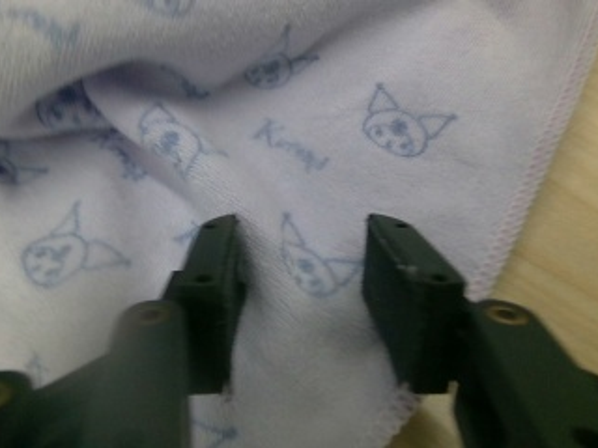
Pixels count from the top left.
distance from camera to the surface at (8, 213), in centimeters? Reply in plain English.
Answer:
In camera coordinates, the surface at (8, 213) has a depth of 10.7 centimeters.
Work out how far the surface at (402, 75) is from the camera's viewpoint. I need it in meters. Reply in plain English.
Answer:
The camera sees the surface at (402, 75) at a depth of 0.129 meters.
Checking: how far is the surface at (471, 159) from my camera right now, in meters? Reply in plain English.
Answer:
The surface at (471, 159) has a depth from the camera of 0.111 meters.
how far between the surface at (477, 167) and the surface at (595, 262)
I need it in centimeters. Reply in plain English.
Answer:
The distance separating the surface at (477, 167) and the surface at (595, 262) is roughly 4.5 centimeters.
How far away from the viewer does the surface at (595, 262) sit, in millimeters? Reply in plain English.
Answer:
Seen from the camera, the surface at (595, 262) lies at a depth of 118 millimeters.
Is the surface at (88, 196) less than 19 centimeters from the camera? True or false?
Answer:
true
